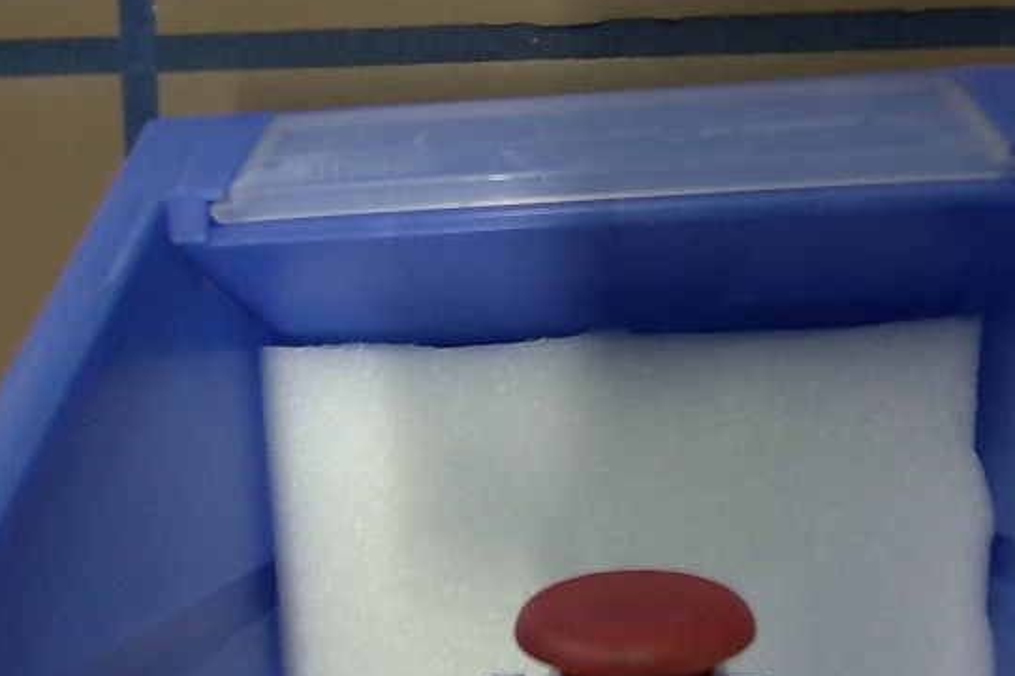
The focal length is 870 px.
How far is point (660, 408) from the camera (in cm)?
20.8
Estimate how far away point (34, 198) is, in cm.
24.0
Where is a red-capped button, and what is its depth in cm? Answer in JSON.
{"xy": [641, 637], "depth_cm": 14.5}
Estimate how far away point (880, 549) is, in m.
0.21
